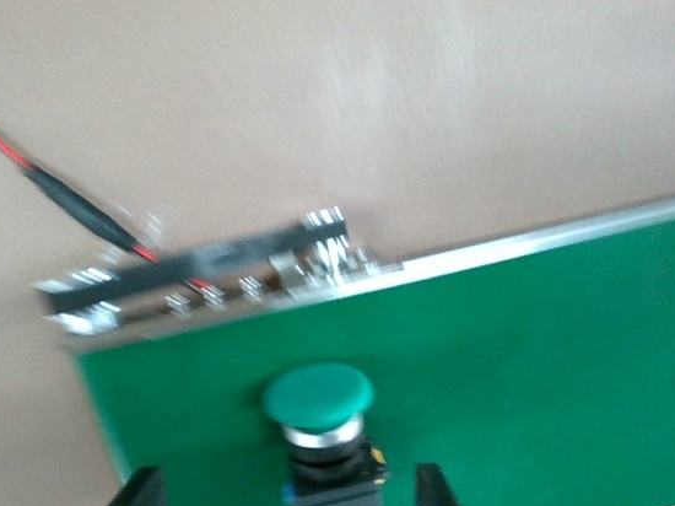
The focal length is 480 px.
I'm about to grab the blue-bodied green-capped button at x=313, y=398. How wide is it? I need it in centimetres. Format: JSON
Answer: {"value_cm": 2.7}
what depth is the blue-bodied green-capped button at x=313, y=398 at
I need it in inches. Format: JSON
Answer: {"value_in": 7.2}
